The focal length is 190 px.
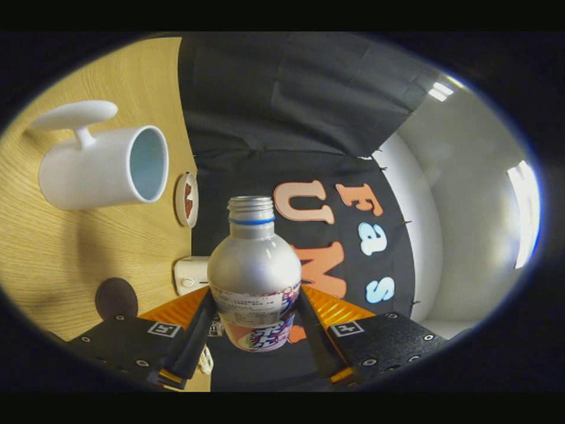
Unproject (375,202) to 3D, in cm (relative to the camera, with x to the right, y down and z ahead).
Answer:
(52.2, -6.2, 98.5)

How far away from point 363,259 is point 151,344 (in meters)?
0.94

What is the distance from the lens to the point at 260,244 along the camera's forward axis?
0.357ft

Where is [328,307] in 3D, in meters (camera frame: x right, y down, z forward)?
(0.030, 0.066, 0.102)

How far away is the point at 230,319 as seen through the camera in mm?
108

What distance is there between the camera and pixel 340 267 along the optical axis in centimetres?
80.7

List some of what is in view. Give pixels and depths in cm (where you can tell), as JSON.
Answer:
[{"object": "dark round coaster", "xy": [116, 297]}, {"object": "silver bottle", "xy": [255, 265], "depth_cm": 10.1}, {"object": "wooden table", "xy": [46, 259]}, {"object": "black cloth wall", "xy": [281, 118]}, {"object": "white cup", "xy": [102, 168]}, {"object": "white box", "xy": [190, 275], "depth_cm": 41.8}]

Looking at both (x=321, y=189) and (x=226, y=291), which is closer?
(x=226, y=291)

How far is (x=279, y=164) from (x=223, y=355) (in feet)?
3.39

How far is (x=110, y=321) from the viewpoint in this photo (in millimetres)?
49

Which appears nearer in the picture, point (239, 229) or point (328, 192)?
point (239, 229)

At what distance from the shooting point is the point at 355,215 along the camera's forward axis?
0.93m

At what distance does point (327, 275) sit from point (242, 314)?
0.75 meters

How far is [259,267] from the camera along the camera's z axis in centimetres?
10.1

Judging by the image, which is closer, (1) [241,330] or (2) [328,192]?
(1) [241,330]

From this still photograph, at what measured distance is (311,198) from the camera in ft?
2.96

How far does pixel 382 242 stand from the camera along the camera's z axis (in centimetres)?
90.8

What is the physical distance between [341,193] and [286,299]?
90.9cm
